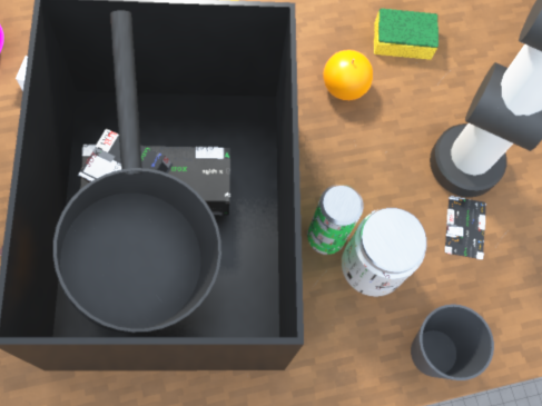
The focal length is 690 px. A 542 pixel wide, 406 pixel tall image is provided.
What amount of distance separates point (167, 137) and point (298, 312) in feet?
1.301

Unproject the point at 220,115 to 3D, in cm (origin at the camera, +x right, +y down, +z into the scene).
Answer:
(-7.2, -12.7, 100.2)

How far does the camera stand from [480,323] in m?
0.837

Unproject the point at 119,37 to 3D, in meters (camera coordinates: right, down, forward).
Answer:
(-0.159, -0.174, 0.728)

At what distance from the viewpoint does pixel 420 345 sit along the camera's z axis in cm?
81.8

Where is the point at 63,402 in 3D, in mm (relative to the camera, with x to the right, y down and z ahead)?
(-255, 245, 855)

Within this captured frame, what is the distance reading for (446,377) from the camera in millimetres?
804

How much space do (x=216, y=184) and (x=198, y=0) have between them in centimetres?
22.5

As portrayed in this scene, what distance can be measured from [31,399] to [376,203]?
1.705 feet

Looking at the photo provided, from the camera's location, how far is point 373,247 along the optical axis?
2.693 ft

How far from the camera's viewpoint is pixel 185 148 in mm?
893

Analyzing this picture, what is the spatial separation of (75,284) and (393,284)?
38.1cm

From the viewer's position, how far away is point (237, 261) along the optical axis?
0.928 meters

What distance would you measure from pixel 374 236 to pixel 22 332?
41.0 cm

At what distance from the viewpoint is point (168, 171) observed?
853 mm

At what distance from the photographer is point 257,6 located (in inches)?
32.02

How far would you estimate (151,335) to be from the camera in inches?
34.92
